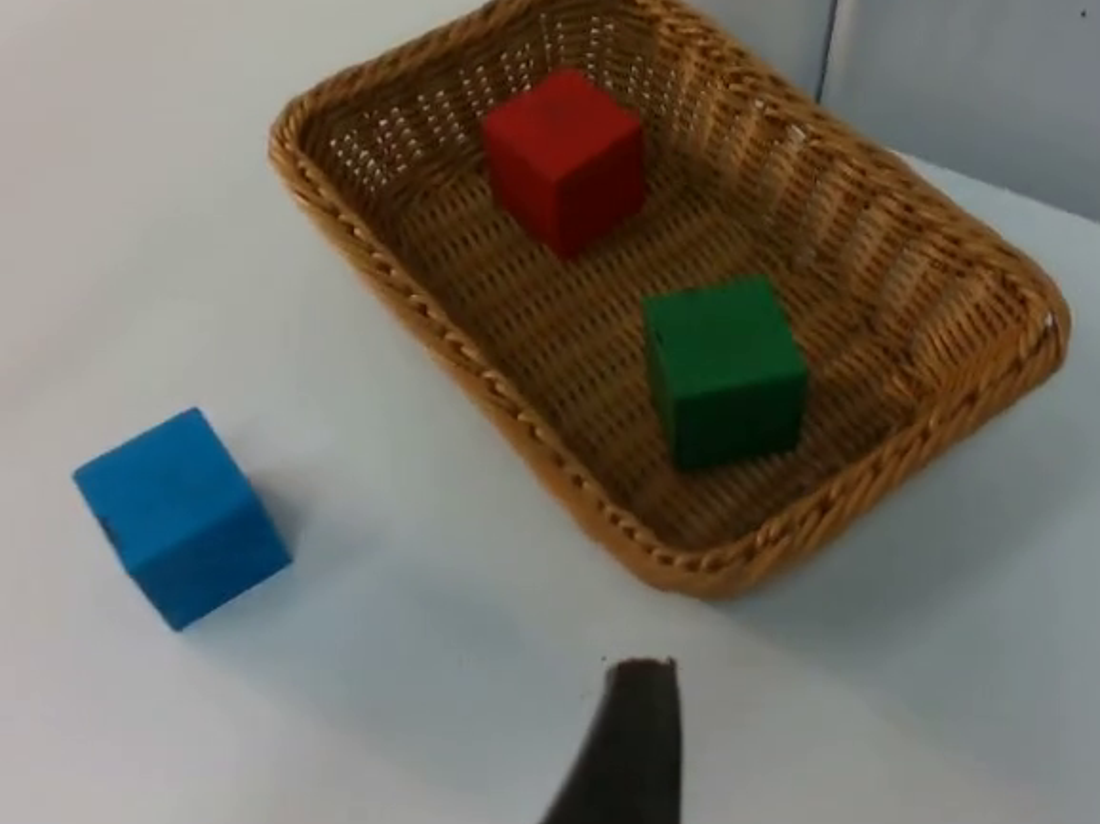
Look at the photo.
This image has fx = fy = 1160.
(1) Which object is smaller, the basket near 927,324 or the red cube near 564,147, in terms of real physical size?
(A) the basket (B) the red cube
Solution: B
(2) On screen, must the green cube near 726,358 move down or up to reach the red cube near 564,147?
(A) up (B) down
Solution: A
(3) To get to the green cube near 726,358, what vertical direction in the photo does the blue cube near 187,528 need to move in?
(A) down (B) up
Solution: B
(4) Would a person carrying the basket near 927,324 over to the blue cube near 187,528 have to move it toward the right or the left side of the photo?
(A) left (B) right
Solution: A
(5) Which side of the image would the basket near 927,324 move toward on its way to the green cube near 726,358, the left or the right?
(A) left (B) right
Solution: A
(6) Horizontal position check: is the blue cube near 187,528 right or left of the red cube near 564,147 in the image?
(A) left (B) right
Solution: A
